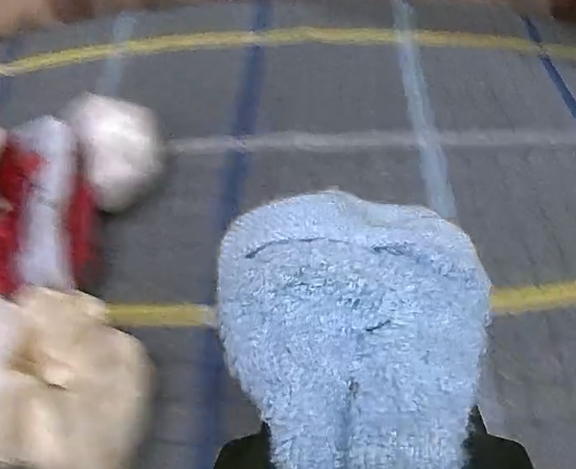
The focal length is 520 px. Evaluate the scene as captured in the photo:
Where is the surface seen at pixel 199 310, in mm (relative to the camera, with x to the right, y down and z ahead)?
(-38, 32, 219)

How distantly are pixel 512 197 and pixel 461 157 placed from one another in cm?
3.8

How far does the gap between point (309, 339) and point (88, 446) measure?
0.099m

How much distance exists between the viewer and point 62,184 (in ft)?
0.757

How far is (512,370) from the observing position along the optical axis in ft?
0.607

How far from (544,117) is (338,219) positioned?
0.227 m

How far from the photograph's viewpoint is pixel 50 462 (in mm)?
147

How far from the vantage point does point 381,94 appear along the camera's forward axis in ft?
1.010

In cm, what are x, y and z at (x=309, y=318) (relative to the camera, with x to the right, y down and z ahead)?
(0.5, 1.8, 11.3)

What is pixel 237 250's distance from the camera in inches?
4.96

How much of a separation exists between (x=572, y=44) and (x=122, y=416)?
395 millimetres

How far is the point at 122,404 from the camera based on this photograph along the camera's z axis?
178mm

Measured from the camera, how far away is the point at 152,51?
35.5cm

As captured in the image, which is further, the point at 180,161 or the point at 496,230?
the point at 180,161

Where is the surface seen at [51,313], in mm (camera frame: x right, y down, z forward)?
(-94, 29, 189)

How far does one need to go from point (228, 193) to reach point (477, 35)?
0.228 m

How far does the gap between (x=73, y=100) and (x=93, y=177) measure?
12.6 cm

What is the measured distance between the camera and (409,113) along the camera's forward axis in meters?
0.295

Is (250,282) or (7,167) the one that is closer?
(250,282)

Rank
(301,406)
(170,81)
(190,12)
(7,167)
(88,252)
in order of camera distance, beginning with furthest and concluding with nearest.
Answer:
(190,12), (170,81), (7,167), (88,252), (301,406)

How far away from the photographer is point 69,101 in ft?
1.104

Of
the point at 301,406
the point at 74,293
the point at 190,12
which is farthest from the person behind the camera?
the point at 190,12

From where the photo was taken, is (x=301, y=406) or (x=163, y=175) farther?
(x=163, y=175)
